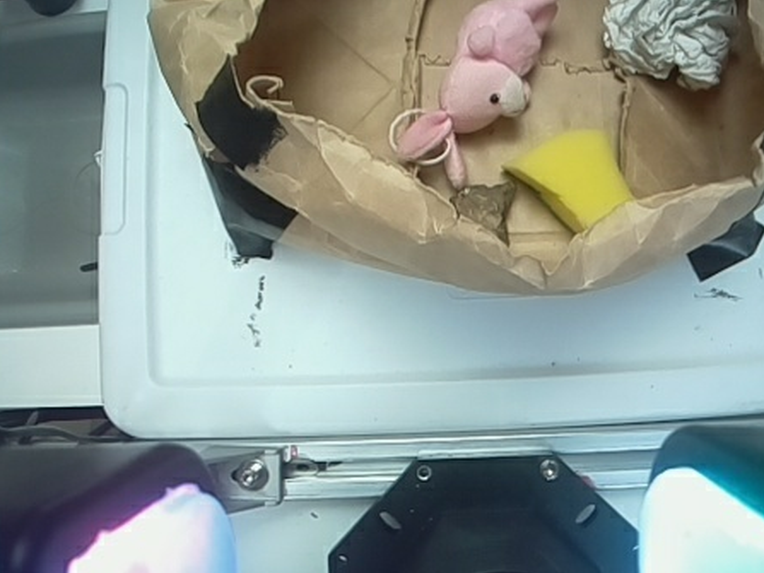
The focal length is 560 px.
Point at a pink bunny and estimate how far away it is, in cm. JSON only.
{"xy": [505, 28], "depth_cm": 25.3}
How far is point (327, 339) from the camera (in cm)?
28.3
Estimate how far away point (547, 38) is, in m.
0.291
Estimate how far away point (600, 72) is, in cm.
28.8
